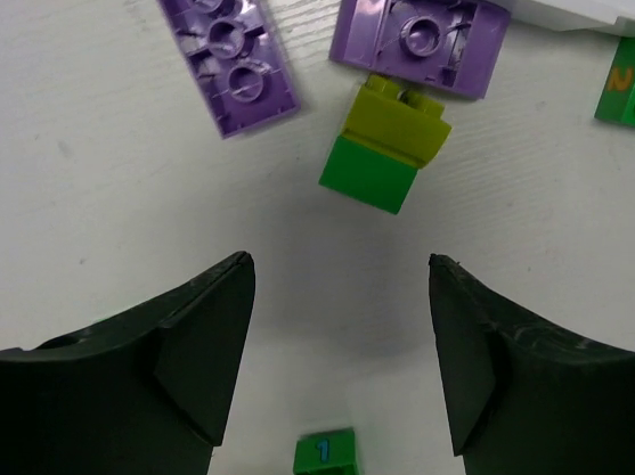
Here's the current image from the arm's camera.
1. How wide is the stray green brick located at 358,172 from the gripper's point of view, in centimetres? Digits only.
1.9
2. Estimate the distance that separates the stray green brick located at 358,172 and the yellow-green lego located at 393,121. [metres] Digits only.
0.026
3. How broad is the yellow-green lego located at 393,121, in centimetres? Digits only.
3.1
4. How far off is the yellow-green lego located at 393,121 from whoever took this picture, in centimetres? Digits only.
14.1
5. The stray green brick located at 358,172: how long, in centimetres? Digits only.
3.1
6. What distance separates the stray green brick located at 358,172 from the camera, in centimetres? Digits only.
15.9
